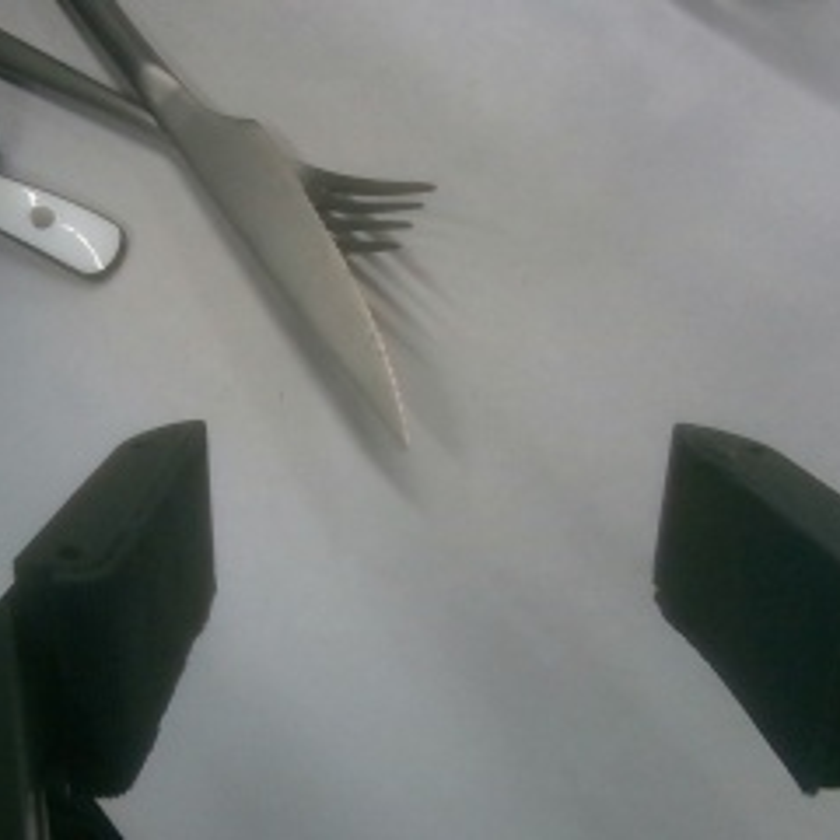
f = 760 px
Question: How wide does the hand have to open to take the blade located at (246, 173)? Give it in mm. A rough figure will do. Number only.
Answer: 16

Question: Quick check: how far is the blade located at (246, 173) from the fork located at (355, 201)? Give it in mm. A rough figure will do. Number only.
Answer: 29

